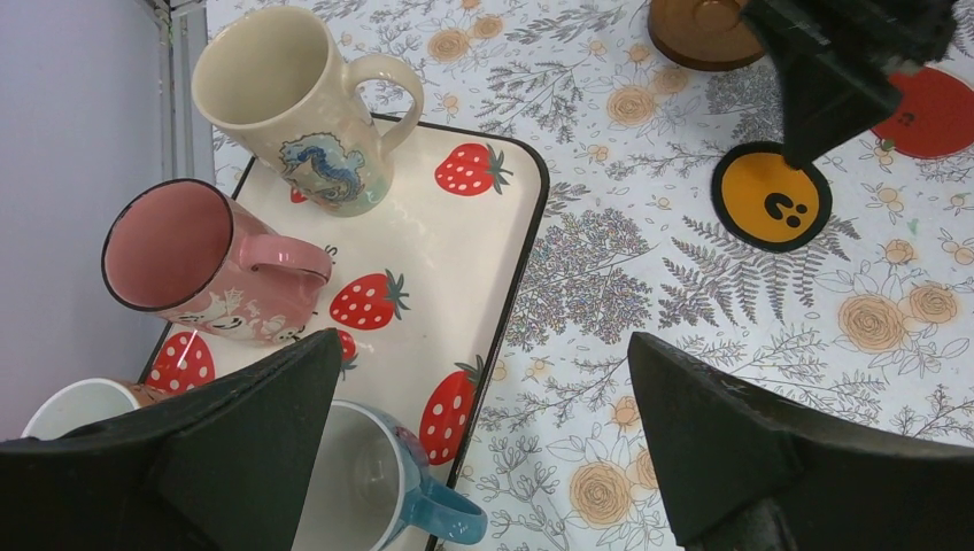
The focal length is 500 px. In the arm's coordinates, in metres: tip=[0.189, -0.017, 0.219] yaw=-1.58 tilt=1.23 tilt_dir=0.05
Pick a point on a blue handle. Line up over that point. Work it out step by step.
Blue handle: at (448, 515)
Where the gripper would land: (534, 409)
Gap right in the image ≈ -0.039 m
Gap up in the image ≈ -0.060 m
Image right, in the arm's axes = (cos(yaw), sin(yaw)) = (cos(-1.58), sin(-1.58)) = (-0.009, -1.000)
Image up, in the arm's axes = (-sin(yaw), cos(yaw)) = (1.000, -0.009)
Move = gap right · image right + gap up · image up = -0.039 · (-0.009, -1.000) + (-0.060) · (1.000, -0.009) = (-0.060, 0.040) m
New position = tip + move = (0.189, -0.017) + (-0.060, 0.040) = (0.129, 0.023) m
Length of the move = √((-0.060)² + 0.040²) = 0.072 m
Lined up before moving (within 0.02 m)? 0.072 ≥ 0.02, so no
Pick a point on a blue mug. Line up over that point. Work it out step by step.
Blue mug: at (377, 494)
Where the gripper would land: (534, 409)
Gap right in the image ≈ -0.107 m
Gap up in the image ≈ -0.056 m
Image right, in the arm's axes = (cos(yaw), sin(yaw)) = (cos(-1.58), sin(-1.58)) = (-0.009, -1.000)
Image up, in the arm's axes = (-sin(yaw), cos(yaw)) = (1.000, -0.009)
Move = gap right · image right + gap up · image up = -0.107 · (-0.009, -1.000) + (-0.056) · (1.000, -0.009) = (-0.055, 0.108) m
New position = tip + move = (0.189, -0.017) + (-0.055, 0.108) = (0.134, 0.091) m
Length of the move = √((-0.055)² + 0.108²) = 0.121 m
Lined up before moving (within 0.02 m)? 0.121 ≥ 0.02, so no
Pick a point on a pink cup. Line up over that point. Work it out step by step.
Pink cup: at (184, 240)
Where the gripper would land: (534, 409)
Gap right in the image ≈ -0.228 m
Gap up in the image ≈ 0.106 m
Image right, in the arm's axes = (cos(yaw), sin(yaw)) = (cos(-1.58), sin(-1.58)) = (-0.009, -1.000)
Image up, in the arm's axes = (-sin(yaw), cos(yaw)) = (1.000, -0.009)
Move = gap right · image right + gap up · image up = -0.228 · (-0.009, -1.000) + 0.106 · (1.000, -0.009) = (0.108, 0.227) m
New position = tip + move = (0.189, -0.017) + (0.108, 0.227) = (0.297, 0.210) m
Length of the move = √(0.108² + 0.227²) = 0.251 m
Lined up before moving (within 0.02 m)? 0.251 ≥ 0.02, so no
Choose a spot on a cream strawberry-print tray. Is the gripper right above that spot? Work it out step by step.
Cream strawberry-print tray: at (431, 253)
Where the gripper would land: (534, 409)
Gap right in the image ≈ -0.078 m
Gap up in the image ≈ 0.121 m
Image right, in the arm's axes = (cos(yaw), sin(yaw)) = (cos(-1.58), sin(-1.58)) = (-0.009, -1.000)
Image up, in the arm's axes = (-sin(yaw), cos(yaw)) = (1.000, -0.009)
Move = gap right · image right + gap up · image up = -0.078 · (-0.009, -1.000) + 0.121 · (1.000, -0.009) = (0.122, 0.077) m
New position = tip + move = (0.189, -0.017) + (0.122, 0.077) = (0.311, 0.060) m
Length of the move = √(0.122² + 0.077²) = 0.144 m
Lined up (within 0.02 m)? 0.144 ≥ 0.02, so no
